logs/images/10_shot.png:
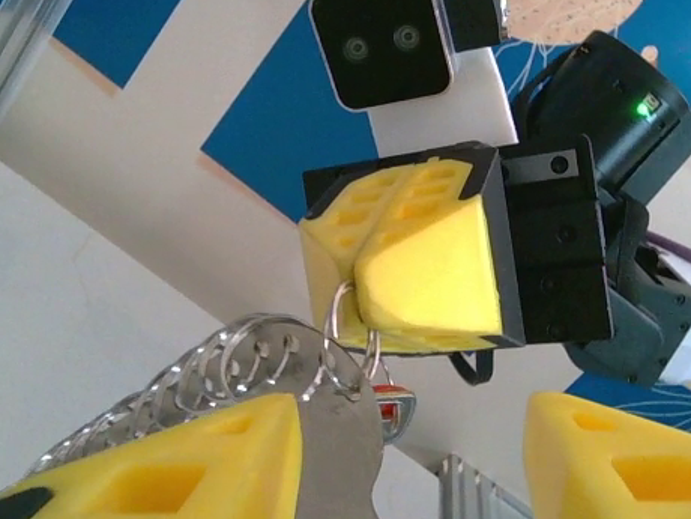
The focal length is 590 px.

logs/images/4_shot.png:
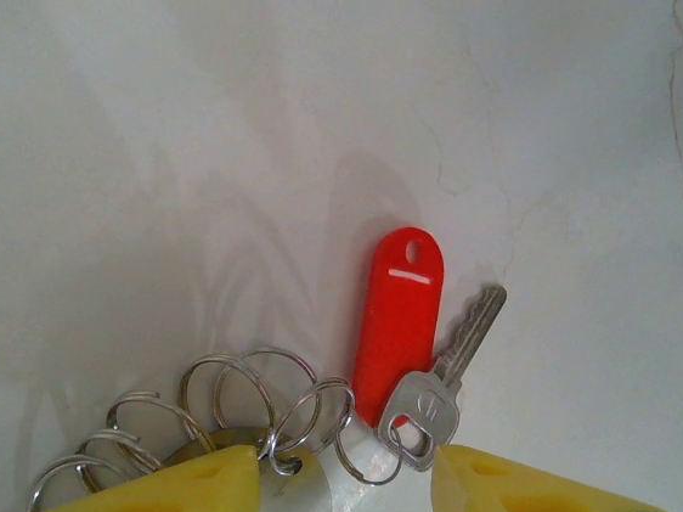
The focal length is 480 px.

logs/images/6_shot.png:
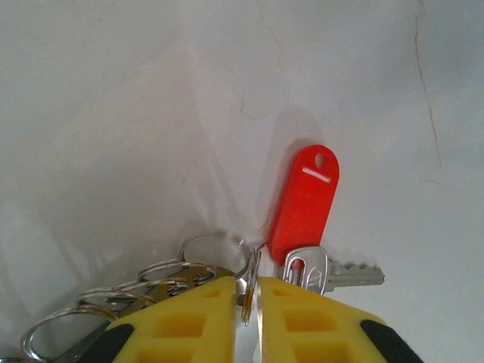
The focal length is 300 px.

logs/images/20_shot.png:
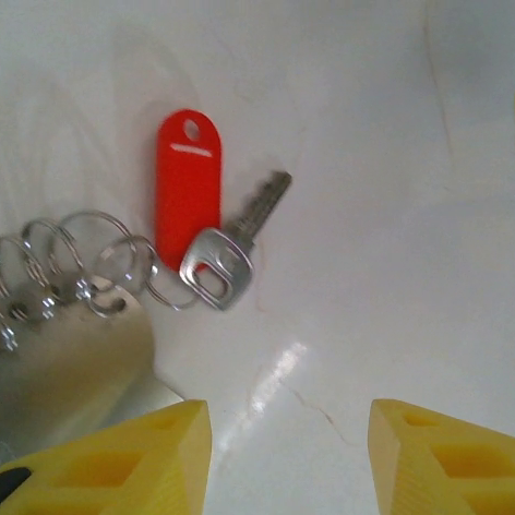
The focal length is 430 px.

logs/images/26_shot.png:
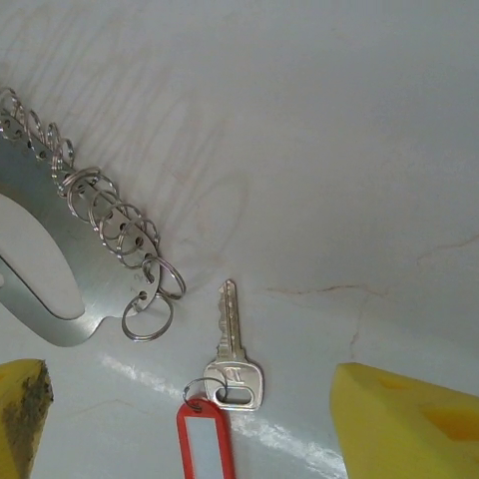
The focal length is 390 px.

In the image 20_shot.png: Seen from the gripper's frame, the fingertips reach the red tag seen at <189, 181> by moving 0.030 m to the left, 0.038 m up and 0.054 m forward.
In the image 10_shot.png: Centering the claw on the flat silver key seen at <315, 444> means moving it 0.020 m to the left and 0.023 m down.
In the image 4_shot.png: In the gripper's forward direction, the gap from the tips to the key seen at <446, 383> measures 0.030 m.
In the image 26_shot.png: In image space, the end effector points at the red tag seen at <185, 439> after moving down.
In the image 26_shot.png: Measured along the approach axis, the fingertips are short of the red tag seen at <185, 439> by 0.042 m.
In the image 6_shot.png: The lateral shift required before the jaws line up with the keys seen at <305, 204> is 0.022 m to the right.
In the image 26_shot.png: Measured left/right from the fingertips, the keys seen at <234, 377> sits 0.019 m to the right.
